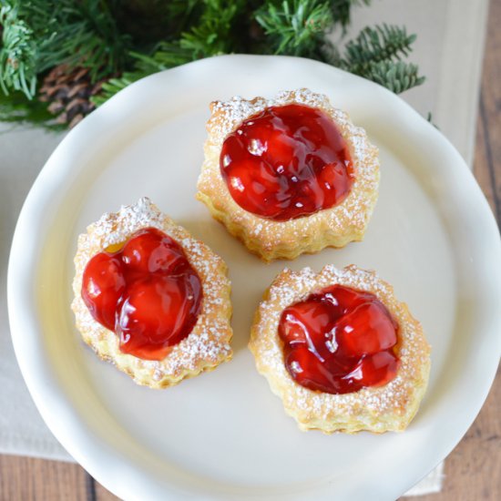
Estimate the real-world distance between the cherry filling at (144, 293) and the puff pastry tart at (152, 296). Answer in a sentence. The straight-line distance between the cherry filling at (144, 293) and the puff pastry tart at (152, 296) is 4 millimetres.
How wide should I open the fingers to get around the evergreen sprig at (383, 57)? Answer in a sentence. To fit around the evergreen sprig at (383, 57), the fingers should spread 41 millimetres.
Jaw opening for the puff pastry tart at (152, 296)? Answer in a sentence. A gripper closing on the puff pastry tart at (152, 296) needs an opening of about 69 millimetres.
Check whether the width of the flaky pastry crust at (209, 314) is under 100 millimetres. Yes.
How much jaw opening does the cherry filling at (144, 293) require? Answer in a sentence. The width across the cherry filling at (144, 293) works out to 50 millimetres.
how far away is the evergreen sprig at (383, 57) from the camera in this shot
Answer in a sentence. The evergreen sprig at (383, 57) appears at a camera distance of 489 millimetres.
